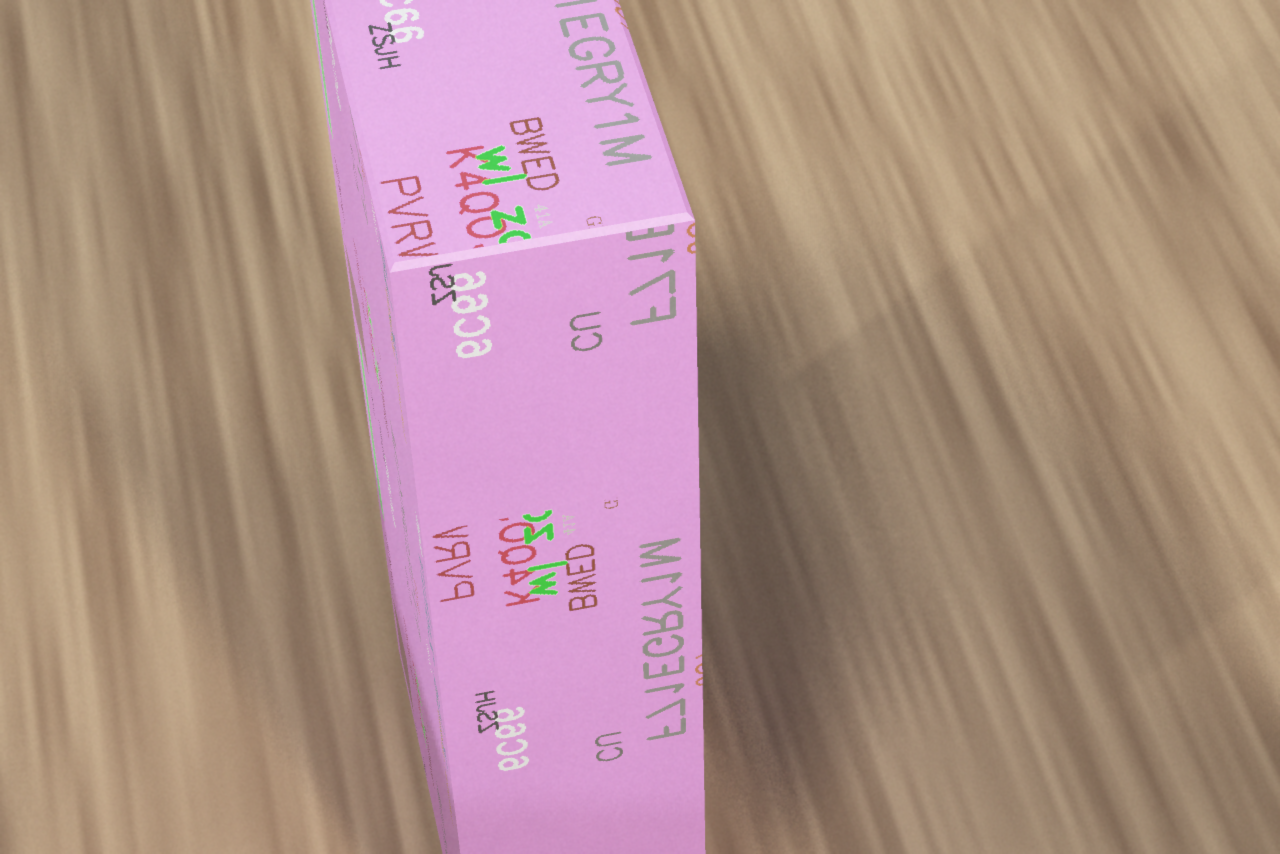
- distance from camera to the surface at (898, 700)? Roughly is fine.
- 54 cm.
- nearer the camera? the surface at (378, 360) or the surface at (810, 180)
- The surface at (378, 360).
- Can you tell if the surface at (512, 810) is more than 20 cm away from the camera? (Y/N)
- Y.
- Looking at this photo, is the surface at (555, 630) farther from the camera than the surface at (865, 274)? (Y/N)
- N.
- Straight-line distance, the surface at (378, 360) to the surface at (801, 234)? Roughly is fine.
- 21 cm.
